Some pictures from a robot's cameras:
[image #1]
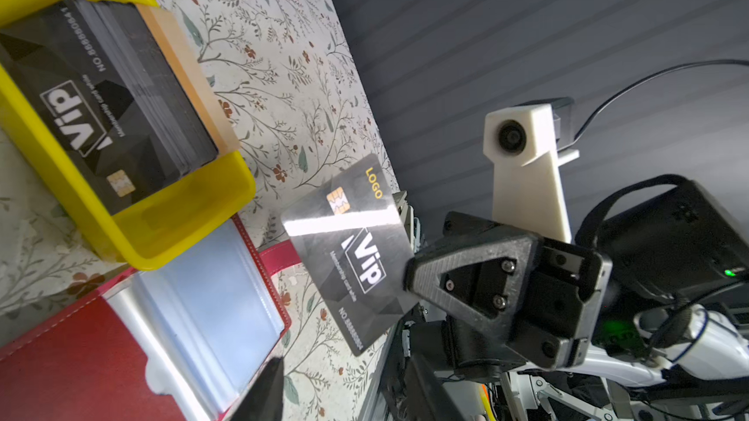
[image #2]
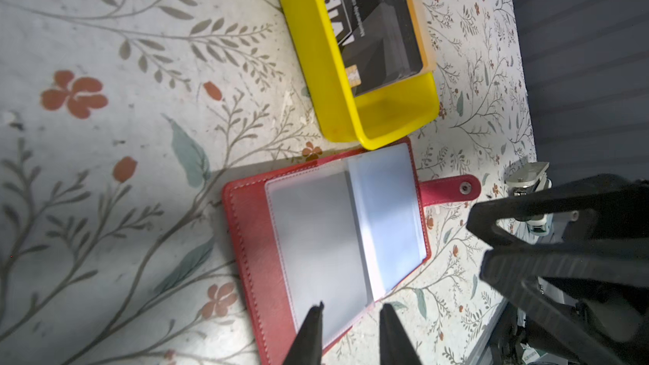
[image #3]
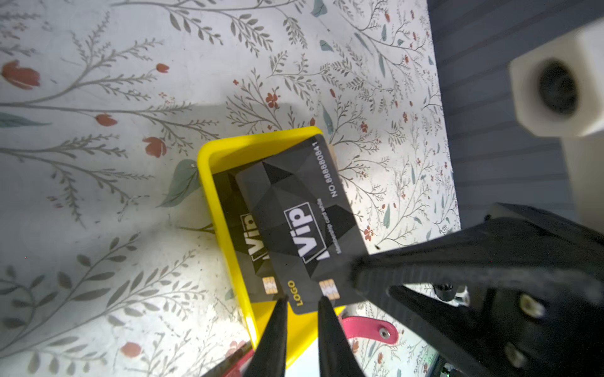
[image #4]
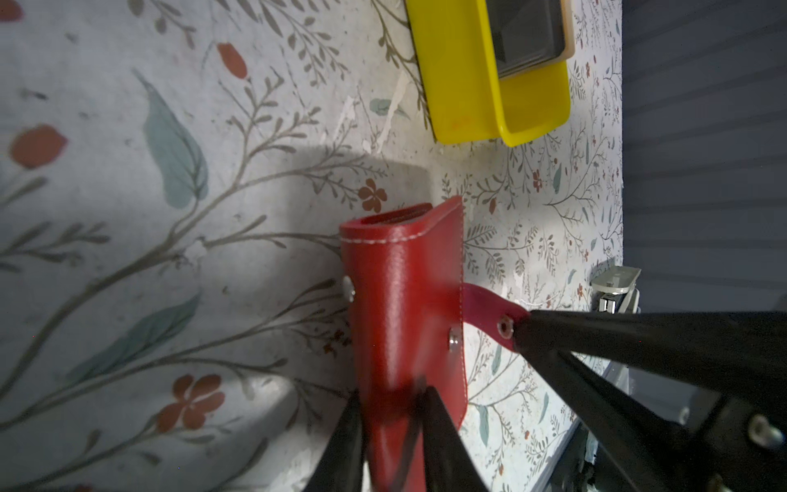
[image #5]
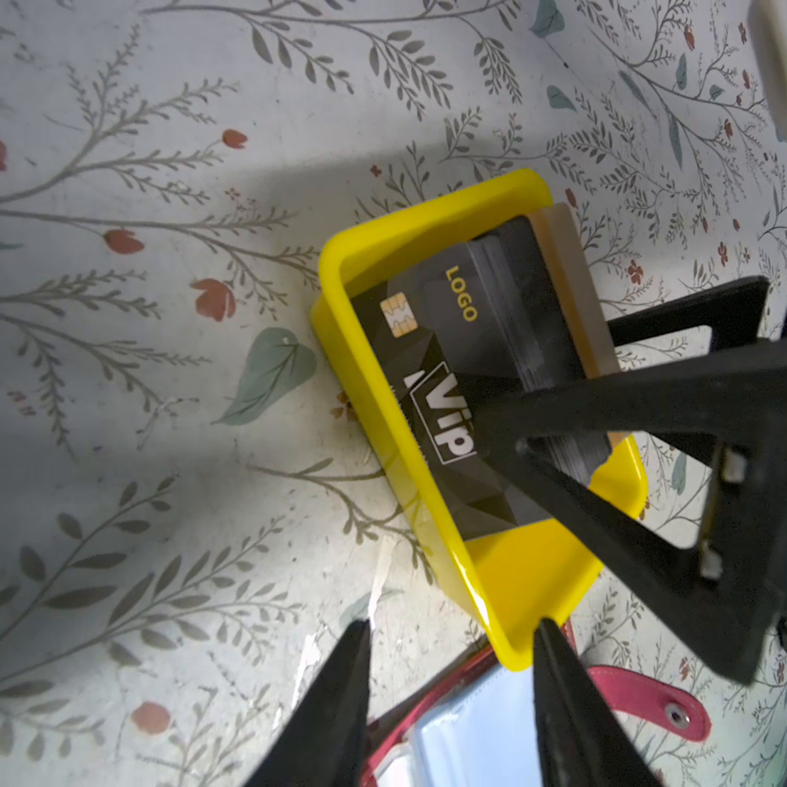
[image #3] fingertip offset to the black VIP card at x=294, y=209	0.3 cm left / 2.8 cm up / 3.5 cm forward
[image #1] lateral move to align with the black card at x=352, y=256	0.5 cm right
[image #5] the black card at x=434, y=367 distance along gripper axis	6.4 cm
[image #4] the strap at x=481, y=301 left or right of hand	Right
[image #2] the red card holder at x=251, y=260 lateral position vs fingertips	4.6 cm left
